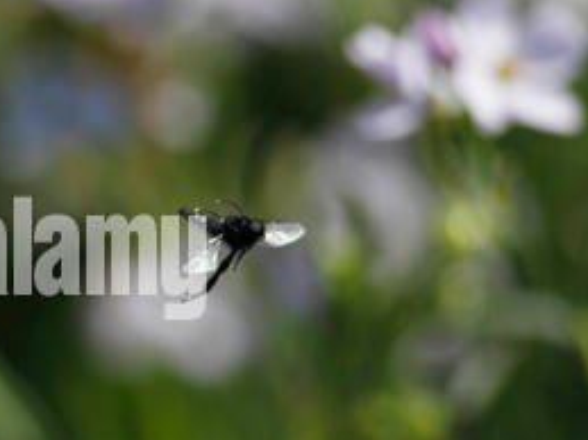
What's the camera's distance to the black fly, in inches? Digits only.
10.2

